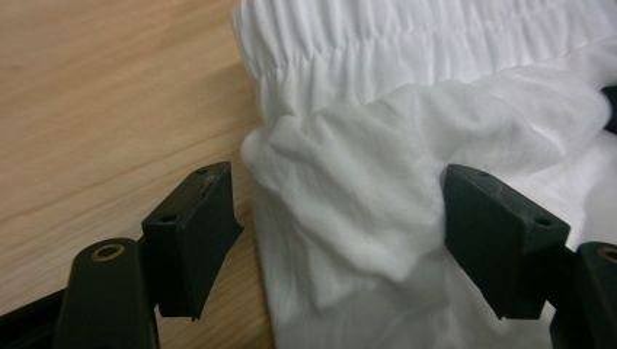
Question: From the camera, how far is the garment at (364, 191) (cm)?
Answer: about 8.2 cm

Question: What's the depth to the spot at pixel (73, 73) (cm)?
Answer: about 12.6 cm

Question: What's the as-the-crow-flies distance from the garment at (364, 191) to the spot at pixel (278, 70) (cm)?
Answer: about 4.5 cm

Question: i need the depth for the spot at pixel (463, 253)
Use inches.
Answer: about 3.2 in

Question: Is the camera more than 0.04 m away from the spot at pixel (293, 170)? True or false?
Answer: true

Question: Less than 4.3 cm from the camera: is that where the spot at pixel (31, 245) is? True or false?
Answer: false

